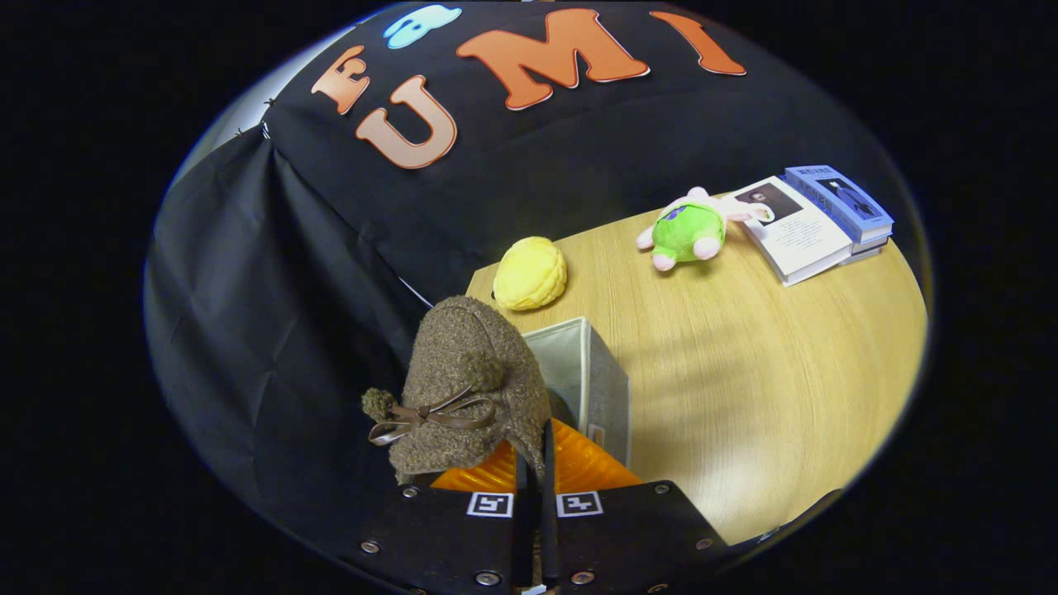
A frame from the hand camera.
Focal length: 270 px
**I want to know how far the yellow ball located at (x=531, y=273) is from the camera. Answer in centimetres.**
49.9 cm

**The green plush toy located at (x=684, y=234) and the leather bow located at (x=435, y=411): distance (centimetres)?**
40.6 cm

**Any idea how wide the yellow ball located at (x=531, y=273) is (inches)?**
5.5 in

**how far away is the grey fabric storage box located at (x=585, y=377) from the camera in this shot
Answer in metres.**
0.213 m

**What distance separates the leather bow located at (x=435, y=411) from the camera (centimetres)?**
11.4 cm

